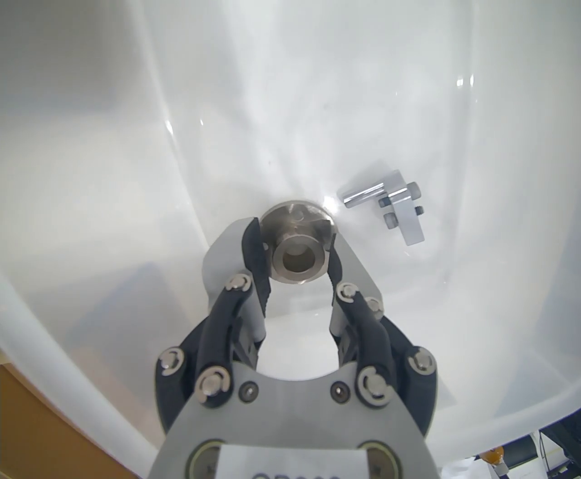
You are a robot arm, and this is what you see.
Q1. Which has the larger depth value, point 243,57 or point 380,162?
A1. point 380,162

Q2. In terms of distance to the camera, which is greater: point 83,29 or point 102,424?
A2. Point 102,424.

Q3. Need depth of the metal bushing @ 297,241 from the camera. (in centimeters)
A3. The depth is 12.9 cm.

Q4. the depth at the bracket @ 399,204, in centimeters?
A4. It's roughly 12.0 cm from the lens.

Q5. Relative to point 478,167, how far back does point 133,378 sit, in centimeters?
A5. Estimated 4.4 cm.

Q6. If I'm looking through this camera, how far away is point 151,358, in centimeters?
A6. 17.5 cm, roughly.

